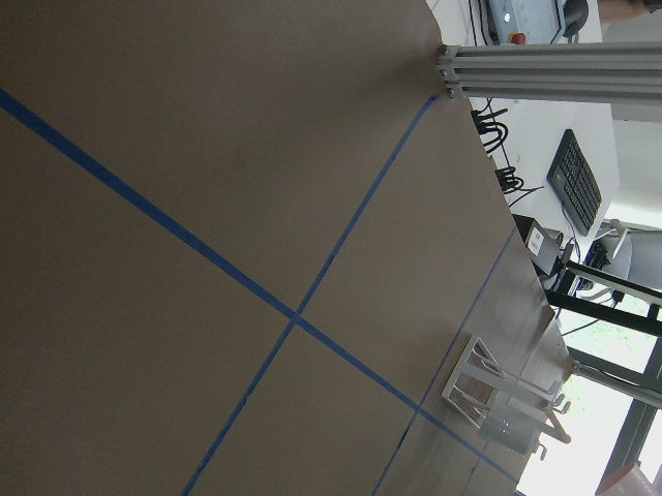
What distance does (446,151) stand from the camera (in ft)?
2.290

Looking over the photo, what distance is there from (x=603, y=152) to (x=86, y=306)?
157.5 cm

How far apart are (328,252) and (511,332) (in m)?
0.655

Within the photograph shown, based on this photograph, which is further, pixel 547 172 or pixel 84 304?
pixel 547 172

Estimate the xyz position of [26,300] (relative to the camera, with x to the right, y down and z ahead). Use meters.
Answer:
(-0.226, 0.037, 0.355)

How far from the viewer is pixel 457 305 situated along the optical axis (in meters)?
0.848

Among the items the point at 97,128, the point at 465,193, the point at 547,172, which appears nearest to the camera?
the point at 97,128

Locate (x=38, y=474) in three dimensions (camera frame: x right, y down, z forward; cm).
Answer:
(-24.1, 18.5, 39.3)

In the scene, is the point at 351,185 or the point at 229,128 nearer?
the point at 229,128

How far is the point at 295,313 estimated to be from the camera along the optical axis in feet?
1.839

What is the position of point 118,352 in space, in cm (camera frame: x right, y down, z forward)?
(-18.5, 8.9, 41.7)

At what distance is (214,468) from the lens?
531 mm

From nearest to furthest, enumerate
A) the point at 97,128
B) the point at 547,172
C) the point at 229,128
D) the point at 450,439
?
1. the point at 97,128
2. the point at 229,128
3. the point at 450,439
4. the point at 547,172

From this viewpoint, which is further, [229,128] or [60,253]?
[229,128]

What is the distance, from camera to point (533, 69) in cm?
54.9

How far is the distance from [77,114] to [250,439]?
39.4 centimetres

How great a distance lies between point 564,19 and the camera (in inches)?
40.49

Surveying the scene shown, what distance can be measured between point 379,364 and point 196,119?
1.482 feet

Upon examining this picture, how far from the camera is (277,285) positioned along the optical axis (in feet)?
1.736

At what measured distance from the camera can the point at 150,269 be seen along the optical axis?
1.372 ft

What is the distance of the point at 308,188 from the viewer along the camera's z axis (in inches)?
20.68

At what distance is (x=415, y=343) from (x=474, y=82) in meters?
0.402

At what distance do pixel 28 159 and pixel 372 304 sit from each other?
1.469ft
